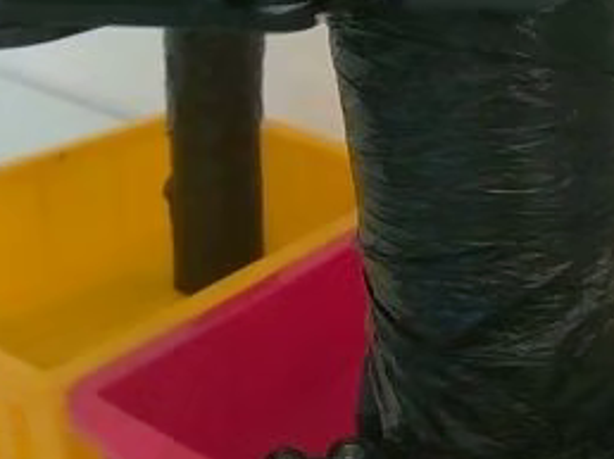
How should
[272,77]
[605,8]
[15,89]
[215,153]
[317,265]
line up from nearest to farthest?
[605,8] < [317,265] < [215,153] < [272,77] < [15,89]

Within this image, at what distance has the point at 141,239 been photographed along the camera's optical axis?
0.540 metres

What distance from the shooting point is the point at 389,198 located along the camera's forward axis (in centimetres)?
13.2

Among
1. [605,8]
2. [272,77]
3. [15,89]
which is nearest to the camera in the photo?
[605,8]

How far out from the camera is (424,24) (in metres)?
0.114

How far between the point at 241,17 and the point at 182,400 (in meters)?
0.255

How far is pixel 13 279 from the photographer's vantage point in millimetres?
496

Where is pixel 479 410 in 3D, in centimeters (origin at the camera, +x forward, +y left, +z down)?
(13.8, -2.6, 2.7)

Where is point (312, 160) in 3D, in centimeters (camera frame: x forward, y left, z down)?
(51.8, -0.4, -3.8)

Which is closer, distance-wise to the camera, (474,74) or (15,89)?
(474,74)

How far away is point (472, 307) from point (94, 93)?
64.9cm

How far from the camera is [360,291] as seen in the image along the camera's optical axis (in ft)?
1.375

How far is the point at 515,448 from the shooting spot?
0.139 meters

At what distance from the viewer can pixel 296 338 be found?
1.290 feet

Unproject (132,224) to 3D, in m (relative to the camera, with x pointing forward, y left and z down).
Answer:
(0.536, 0.093, -0.003)

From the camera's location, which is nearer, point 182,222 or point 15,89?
point 182,222

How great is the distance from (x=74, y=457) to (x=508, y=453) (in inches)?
9.32

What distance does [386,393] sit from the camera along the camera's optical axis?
0.147 metres

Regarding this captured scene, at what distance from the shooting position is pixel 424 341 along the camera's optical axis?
0.139 meters

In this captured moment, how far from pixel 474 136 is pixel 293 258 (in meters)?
0.279

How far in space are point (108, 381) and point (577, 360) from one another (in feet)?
0.722

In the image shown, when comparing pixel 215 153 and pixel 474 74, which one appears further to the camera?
pixel 215 153

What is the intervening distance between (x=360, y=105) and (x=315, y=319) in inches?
10.86
